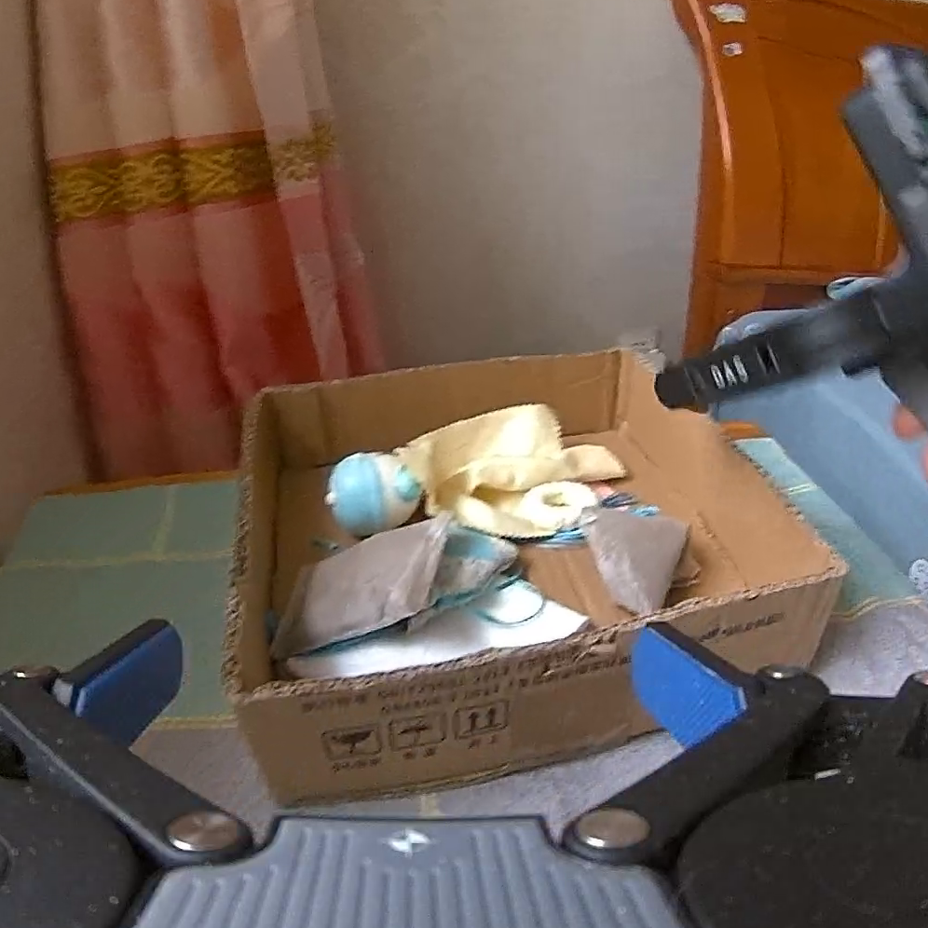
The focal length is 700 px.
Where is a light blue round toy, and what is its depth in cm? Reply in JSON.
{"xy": [371, 490], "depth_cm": 36.4}
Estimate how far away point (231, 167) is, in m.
0.621
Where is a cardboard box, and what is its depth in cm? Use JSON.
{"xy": [324, 739], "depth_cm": 23.5}
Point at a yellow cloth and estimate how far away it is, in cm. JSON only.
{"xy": [474, 470], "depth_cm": 39.8}
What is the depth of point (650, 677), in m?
0.127
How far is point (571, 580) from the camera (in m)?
0.343
